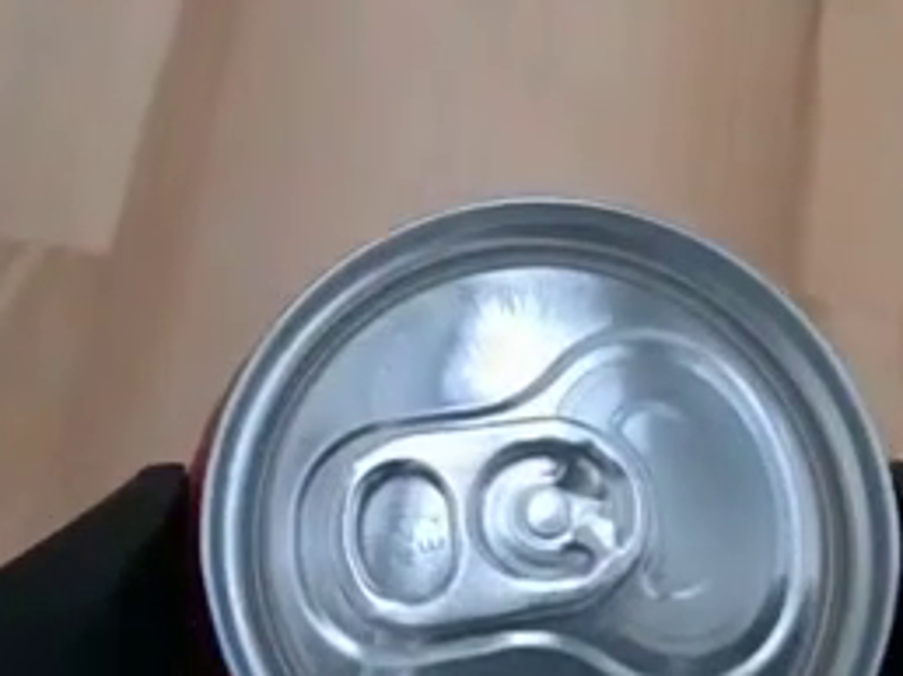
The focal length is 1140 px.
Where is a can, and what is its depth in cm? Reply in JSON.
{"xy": [551, 502], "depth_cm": 8.7}
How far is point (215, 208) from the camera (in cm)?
23.4
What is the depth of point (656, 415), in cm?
9.0
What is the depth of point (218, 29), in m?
0.249
